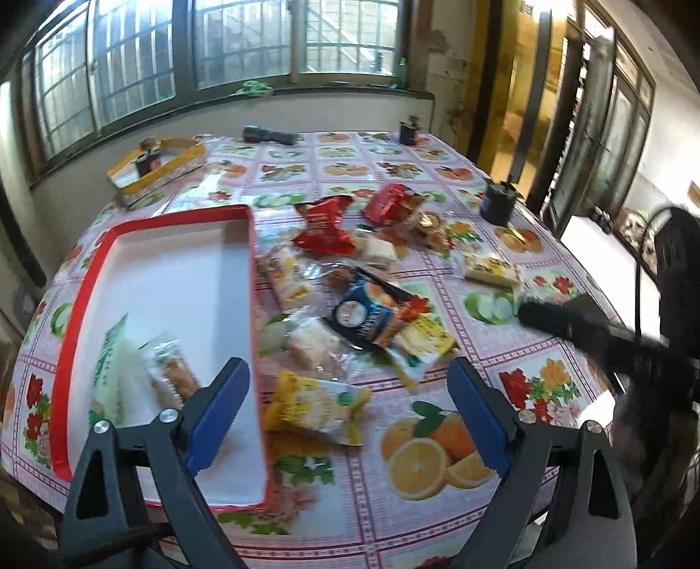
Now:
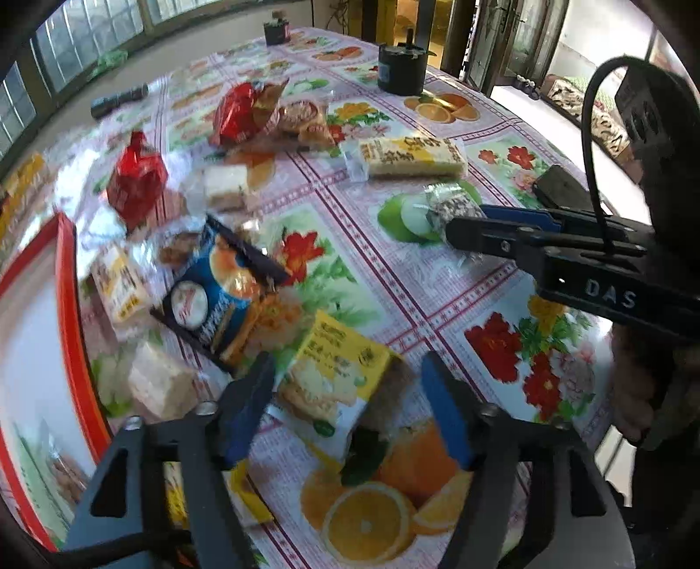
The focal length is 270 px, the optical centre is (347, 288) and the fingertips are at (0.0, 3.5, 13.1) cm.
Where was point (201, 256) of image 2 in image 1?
[357, 286]
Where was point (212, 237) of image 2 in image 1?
[364, 278]
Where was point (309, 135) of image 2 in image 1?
[434, 238]
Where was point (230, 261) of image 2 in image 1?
[379, 289]
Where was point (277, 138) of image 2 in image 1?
[411, 232]
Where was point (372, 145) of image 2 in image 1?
[470, 258]
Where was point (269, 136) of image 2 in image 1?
[408, 229]
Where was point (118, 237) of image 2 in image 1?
[287, 244]
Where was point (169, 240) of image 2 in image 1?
[338, 268]
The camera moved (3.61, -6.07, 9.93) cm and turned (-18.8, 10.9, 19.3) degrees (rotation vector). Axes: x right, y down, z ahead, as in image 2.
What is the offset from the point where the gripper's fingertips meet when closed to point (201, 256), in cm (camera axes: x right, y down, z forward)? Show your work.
In image 1: (357, 286)
Lens distortion: too large to triangulate
Depth ≈ 12.3 cm
Right of the camera ≈ -7.5 cm
Down from the camera ≈ -1.6 cm
From the fingertips = (right, down, depth) − fingertips = (-7.5, -1.6, 12.3) − (0.0, 3.5, 13.1) = (-7.5, -5.1, -0.8) cm
Would closing now pinch that exact spot? no
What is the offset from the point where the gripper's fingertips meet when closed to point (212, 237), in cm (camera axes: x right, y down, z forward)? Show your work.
In image 1: (364, 278)
Lens distortion: too large to triangulate
Depth ≈ 12.7 cm
Right of the camera ≈ -7.1 cm
Down from the camera ≈ -2.7 cm
From the fingertips = (right, down, depth) − fingertips = (-7.1, -2.7, 12.7) − (0.0, 3.5, 13.1) = (-7.1, -6.2, -0.4) cm
Would closing now pinch that exact spot? no
